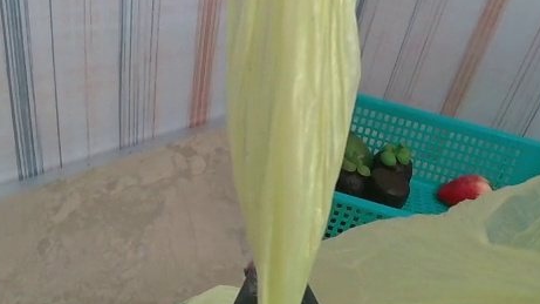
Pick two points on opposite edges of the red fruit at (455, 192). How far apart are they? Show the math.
Real span: about 7.1 cm
Endpoints: (438, 199), (487, 180)
Span in pixels = sqrt((487 - 438)^2 + (199 - 180)^2) = 53 px
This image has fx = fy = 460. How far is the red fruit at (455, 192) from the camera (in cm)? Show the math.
Depth = focal length * real span / span in pixels = 460 * 7.1 / 53 = 61.6 cm
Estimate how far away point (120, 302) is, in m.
0.427
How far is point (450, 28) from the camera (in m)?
0.739
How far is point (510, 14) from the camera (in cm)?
67.4
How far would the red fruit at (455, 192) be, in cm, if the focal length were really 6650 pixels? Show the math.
Depth = focal length * real span / span in pixels = 6650 * 7.1 / 53 = 890.8 cm
